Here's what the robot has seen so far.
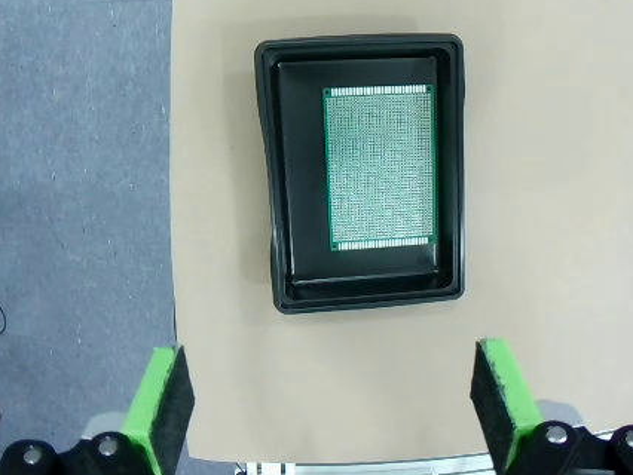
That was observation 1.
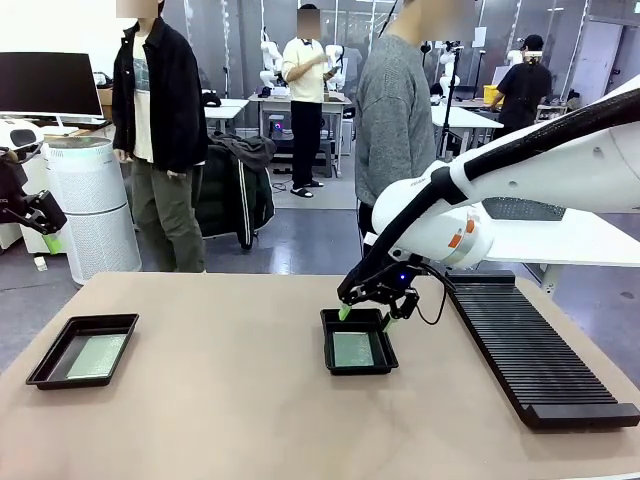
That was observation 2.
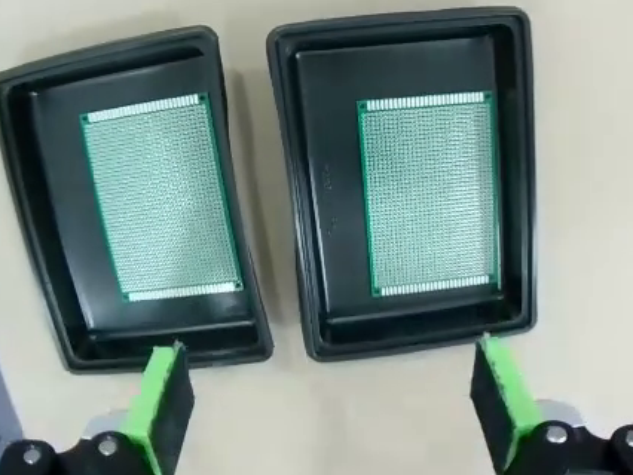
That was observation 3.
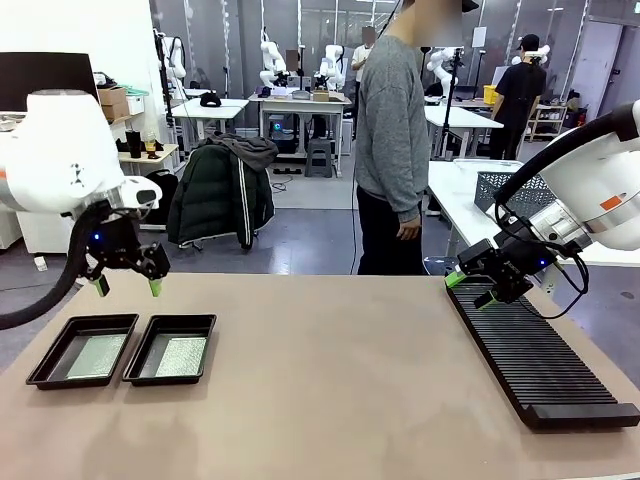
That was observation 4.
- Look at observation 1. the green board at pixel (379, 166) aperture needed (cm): 8
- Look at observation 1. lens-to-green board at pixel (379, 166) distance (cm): 39
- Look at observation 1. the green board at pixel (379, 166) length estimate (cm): 12
